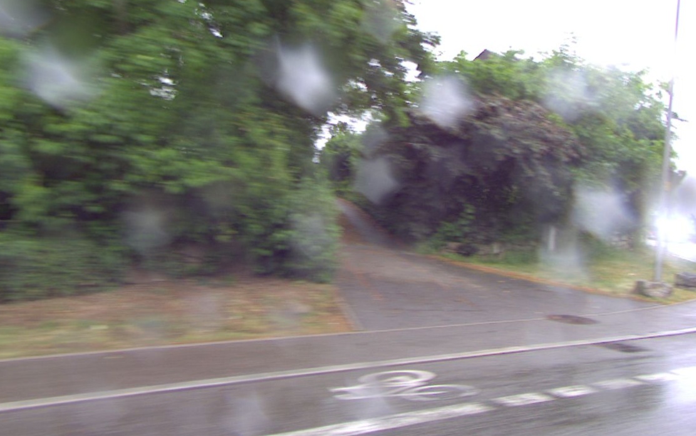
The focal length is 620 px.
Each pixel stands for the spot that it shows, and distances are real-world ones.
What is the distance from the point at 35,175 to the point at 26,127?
929 mm

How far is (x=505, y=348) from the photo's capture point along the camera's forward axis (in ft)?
24.8

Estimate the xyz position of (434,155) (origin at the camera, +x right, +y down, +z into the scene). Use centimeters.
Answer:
(191, -134, 1411)

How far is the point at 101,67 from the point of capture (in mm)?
7615

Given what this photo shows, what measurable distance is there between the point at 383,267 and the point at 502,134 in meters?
4.17

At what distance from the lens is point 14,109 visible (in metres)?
7.37

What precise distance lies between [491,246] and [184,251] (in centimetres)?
931

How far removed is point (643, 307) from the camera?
443 inches

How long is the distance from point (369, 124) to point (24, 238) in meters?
13.6

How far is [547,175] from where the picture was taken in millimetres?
16265

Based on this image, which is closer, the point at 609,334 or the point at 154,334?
the point at 154,334

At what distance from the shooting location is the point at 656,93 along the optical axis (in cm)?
1787

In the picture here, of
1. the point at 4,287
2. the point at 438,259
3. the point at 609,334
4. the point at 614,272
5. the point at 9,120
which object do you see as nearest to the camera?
the point at 4,287

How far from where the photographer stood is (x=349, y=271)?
11.1 m

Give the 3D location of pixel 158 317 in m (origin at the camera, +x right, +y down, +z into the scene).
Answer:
(-2.37, 1.18, 7.51)

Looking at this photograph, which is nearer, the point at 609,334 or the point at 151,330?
the point at 151,330

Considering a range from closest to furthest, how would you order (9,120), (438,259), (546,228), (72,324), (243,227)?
1. (72,324)
2. (9,120)
3. (243,227)
4. (438,259)
5. (546,228)

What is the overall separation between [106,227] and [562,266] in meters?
11.0

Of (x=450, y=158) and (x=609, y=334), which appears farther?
(x=450, y=158)

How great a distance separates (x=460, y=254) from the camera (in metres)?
14.1

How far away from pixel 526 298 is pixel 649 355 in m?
3.39

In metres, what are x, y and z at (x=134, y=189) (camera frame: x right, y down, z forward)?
(-2.83, -0.36, 7.96)

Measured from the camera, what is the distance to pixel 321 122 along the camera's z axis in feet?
56.7
